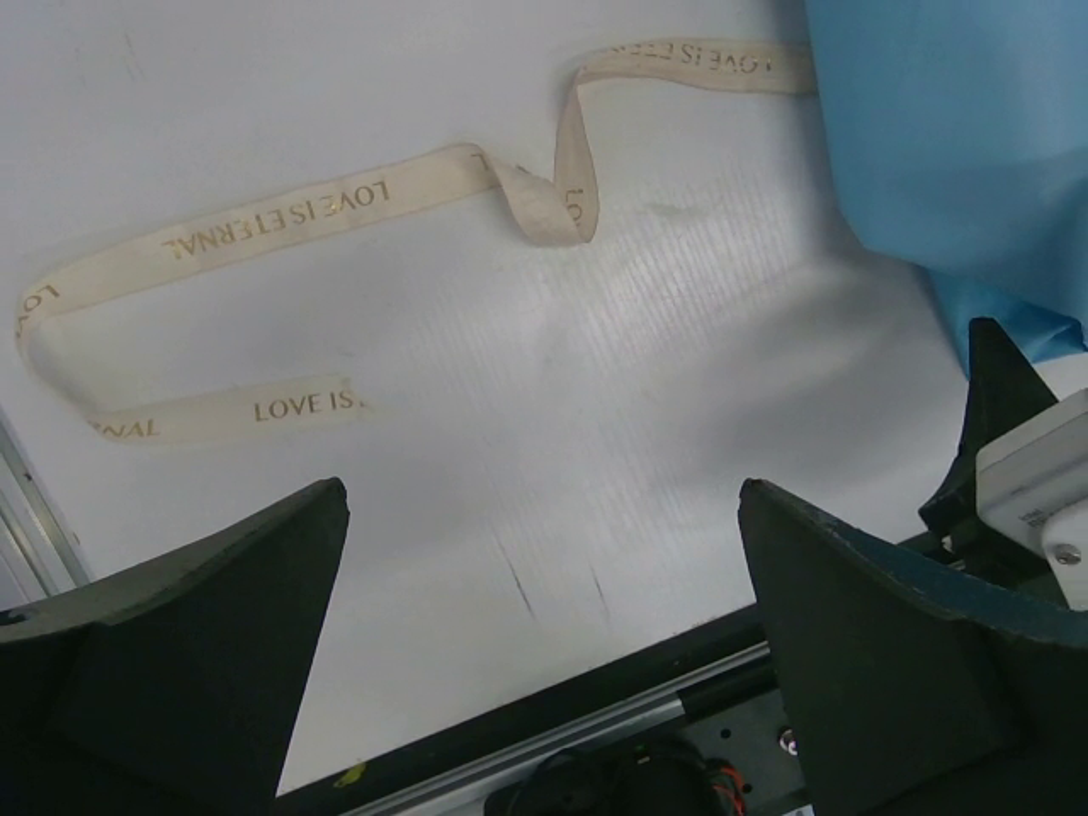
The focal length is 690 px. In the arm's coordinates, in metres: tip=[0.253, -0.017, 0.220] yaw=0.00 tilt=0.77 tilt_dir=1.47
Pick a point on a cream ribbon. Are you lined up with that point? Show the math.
Cream ribbon: at (306, 213)
Going straight down, the gripper lands at: (504, 419)
Error right in the picture ≈ -0.097 m
Error up in the picture ≈ 0.105 m
Picture right, in the arm's axes = (cos(yaw), sin(yaw)) = (cos(0.00), sin(0.00)) = (1.000, 0.000)
Picture up, in the arm's axes = (-sin(yaw), cos(yaw)) = (0.000, 1.000)
Move = error right * picture right + error up * picture up = -0.097 * (1.000, 0.000) + 0.105 * (0.000, 1.000) = (-0.097, 0.105) m
New position = tip + move = (0.253, -0.017) + (-0.097, 0.105) = (0.156, 0.088) m
Distance to move = sqrt((-0.097)^2 + 0.105^2) = 0.143 m
Lined up (within 0.02 m)? 0.143 >= 0.02, so no
